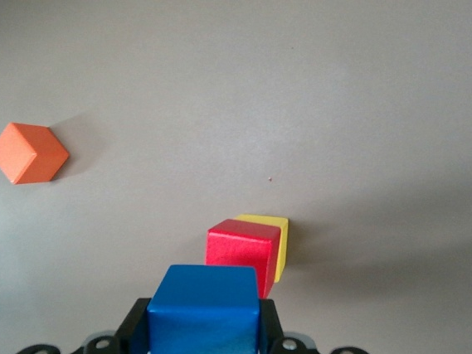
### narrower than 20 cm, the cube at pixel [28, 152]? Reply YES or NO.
YES.

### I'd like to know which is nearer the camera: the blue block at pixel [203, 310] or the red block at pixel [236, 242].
blue block

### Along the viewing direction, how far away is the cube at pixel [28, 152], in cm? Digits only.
33.8

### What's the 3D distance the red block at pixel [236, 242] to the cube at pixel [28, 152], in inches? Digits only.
10.2

